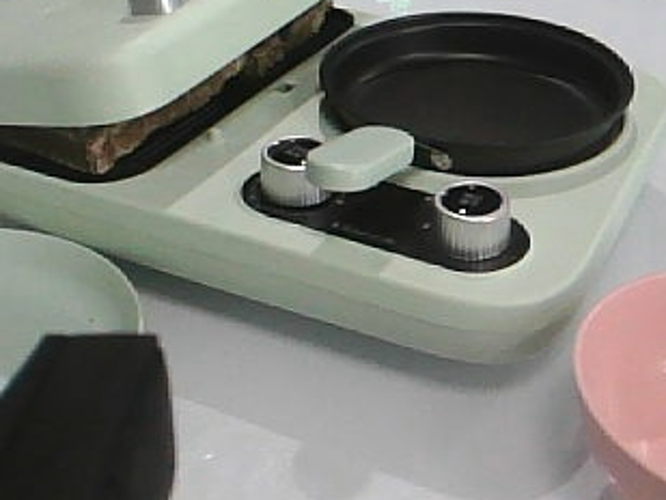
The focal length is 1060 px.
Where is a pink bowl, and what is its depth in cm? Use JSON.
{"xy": [641, 339], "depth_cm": 41.8}
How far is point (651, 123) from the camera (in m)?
0.552
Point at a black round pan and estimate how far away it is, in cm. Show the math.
Position in the image: (496, 95)
Edge pixels: (326, 93), (632, 93)
Apparent size = 632 − 326 = 306 px
Physical size ≈ 15.6 cm
Distance = focal length × physical size / apparent size = 1060 × 15.6 / 306 = 54.0 cm
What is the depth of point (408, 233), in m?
0.450
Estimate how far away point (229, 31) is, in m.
0.502
